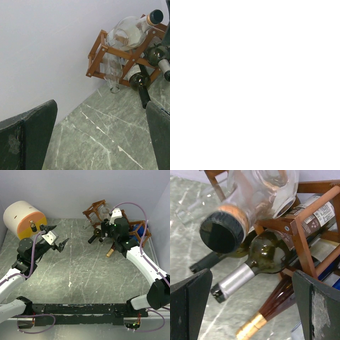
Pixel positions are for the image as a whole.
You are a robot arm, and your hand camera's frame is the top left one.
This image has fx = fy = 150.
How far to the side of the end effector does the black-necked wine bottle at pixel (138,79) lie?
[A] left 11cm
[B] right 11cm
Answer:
B
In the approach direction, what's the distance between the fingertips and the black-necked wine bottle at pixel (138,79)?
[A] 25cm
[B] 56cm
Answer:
A
